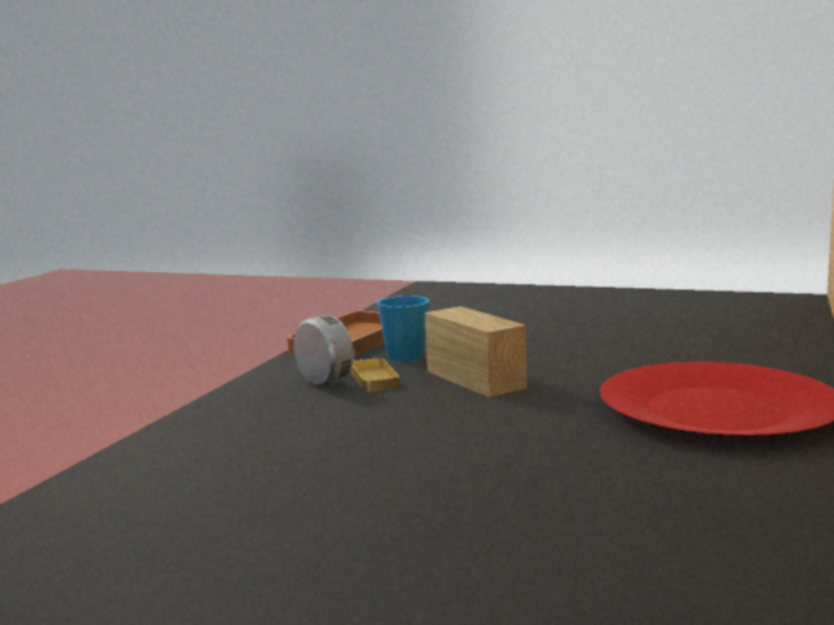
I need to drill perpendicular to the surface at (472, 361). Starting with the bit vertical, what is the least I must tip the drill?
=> 90 degrees
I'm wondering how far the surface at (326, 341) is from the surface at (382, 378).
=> 0.099 meters
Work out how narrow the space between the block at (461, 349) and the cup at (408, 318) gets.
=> 0.045 meters
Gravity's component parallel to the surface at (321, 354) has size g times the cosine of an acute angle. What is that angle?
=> 0 degrees
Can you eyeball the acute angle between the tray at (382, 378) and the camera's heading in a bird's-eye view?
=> 15 degrees
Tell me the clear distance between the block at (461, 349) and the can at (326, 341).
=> 0.104 meters
